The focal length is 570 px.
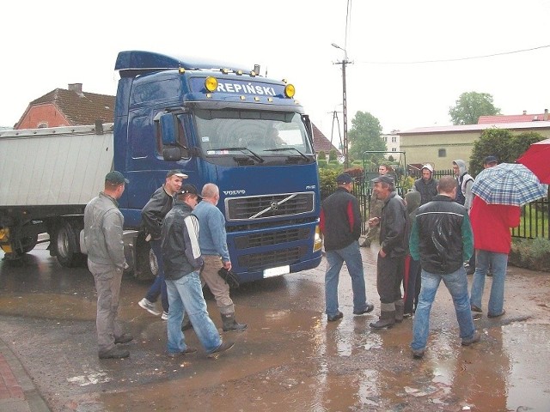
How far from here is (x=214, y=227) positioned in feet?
20.0

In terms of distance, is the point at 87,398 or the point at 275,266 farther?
the point at 275,266

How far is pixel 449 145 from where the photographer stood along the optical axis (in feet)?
155

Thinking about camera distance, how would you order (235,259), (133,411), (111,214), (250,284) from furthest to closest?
1. (250,284)
2. (235,259)
3. (111,214)
4. (133,411)

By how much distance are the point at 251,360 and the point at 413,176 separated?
24.5 m

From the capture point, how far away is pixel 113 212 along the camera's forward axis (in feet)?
18.6

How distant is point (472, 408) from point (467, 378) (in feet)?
1.97

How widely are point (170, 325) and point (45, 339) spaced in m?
1.93

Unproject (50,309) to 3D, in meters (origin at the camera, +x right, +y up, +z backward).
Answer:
(-3.22, -1.48, -8.21)

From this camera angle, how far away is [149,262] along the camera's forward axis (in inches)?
349

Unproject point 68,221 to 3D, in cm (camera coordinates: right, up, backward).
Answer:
(-406, -30, -1126)

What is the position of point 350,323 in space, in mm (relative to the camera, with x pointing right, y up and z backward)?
(883, -1378, -6738)

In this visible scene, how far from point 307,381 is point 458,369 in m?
1.36

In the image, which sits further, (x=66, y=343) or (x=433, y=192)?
(x=433, y=192)

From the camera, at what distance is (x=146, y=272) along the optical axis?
29.5 ft

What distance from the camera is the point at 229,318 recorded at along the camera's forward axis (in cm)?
663

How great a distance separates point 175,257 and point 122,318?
8.16 ft

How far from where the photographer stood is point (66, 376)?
5441 mm

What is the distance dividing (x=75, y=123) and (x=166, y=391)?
1425 inches

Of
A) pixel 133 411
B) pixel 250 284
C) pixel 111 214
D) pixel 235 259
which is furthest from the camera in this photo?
pixel 250 284

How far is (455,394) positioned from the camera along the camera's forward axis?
457cm

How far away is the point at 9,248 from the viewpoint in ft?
39.5
